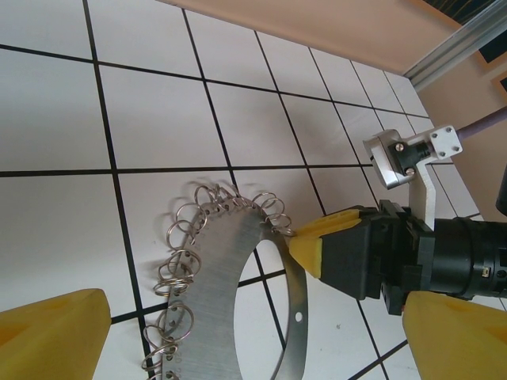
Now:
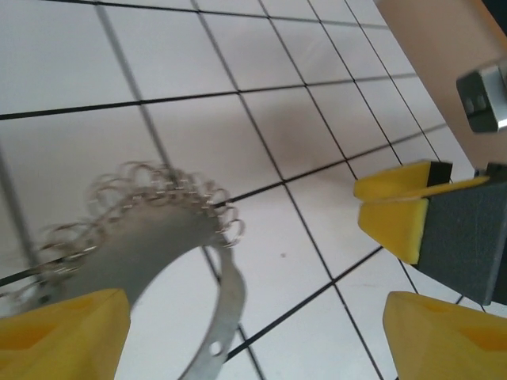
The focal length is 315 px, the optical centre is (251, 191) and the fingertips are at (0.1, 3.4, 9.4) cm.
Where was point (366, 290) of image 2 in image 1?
[409, 372]
